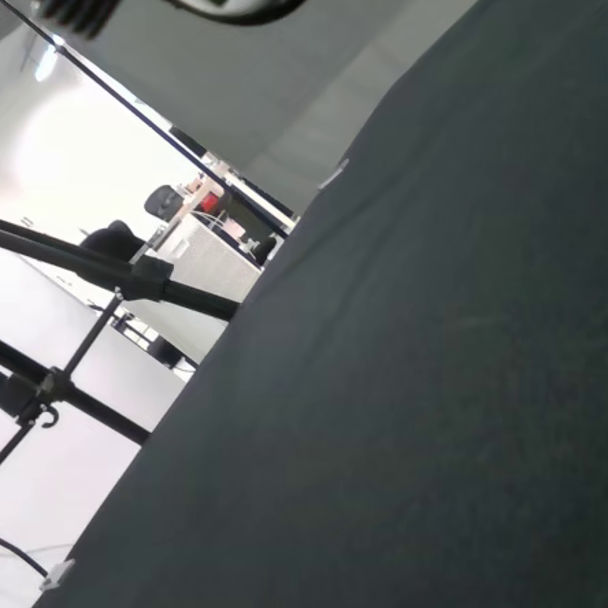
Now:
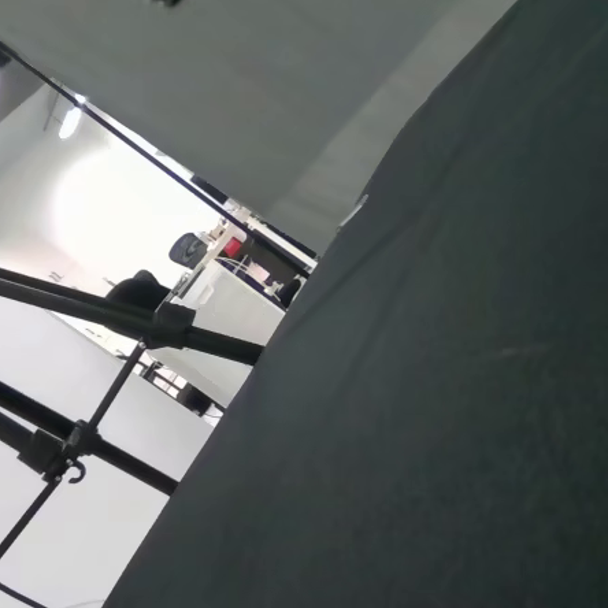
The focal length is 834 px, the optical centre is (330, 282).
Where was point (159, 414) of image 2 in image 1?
[130, 365]
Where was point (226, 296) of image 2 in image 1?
[202, 251]
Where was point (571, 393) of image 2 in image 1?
[527, 360]
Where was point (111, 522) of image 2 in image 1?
[78, 468]
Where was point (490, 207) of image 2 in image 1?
[466, 181]
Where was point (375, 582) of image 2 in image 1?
[340, 524]
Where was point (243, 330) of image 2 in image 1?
[218, 286]
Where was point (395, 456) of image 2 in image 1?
[363, 412]
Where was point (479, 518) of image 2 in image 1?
[438, 469]
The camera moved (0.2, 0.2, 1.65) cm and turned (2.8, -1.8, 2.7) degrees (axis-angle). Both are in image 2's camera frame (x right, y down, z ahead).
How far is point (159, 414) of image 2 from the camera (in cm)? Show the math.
In image 1: (130, 365)
Lens distortion: small
Without the rotation = (130, 365) rotated by (-2.8, 1.8, -2.7) degrees = (161, 414)
Disparity in x = 161 - 159 = 2 px, too small to triangulate
Depth by eye ≈ 257.9 cm
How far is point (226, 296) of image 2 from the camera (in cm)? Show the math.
In image 1: (202, 251)
Lens distortion: small
Without the rotation = (202, 251) rotated by (-2.8, 1.8, -2.7) degrees = (228, 297)
Disparity in x = 228 - 226 = 2 px, too small to triangulate
Depth by eye ≈ 242.2 cm
